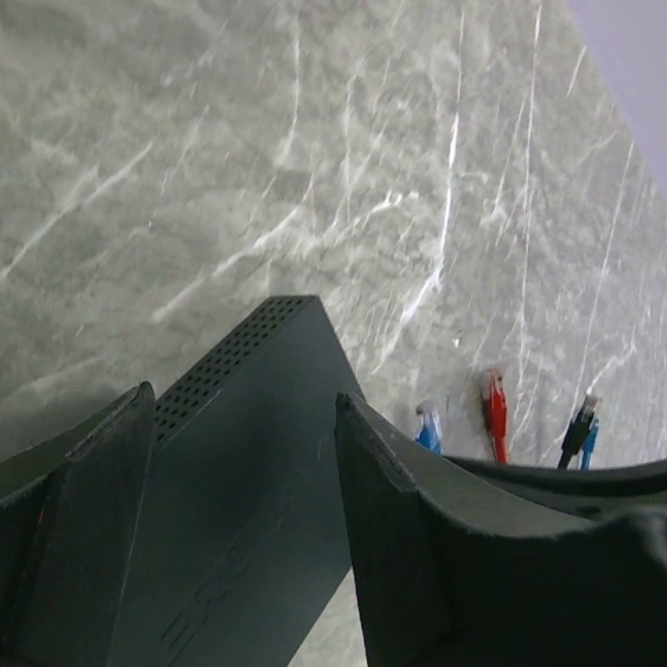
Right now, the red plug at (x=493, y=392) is 234 millimetres from the gripper tips.
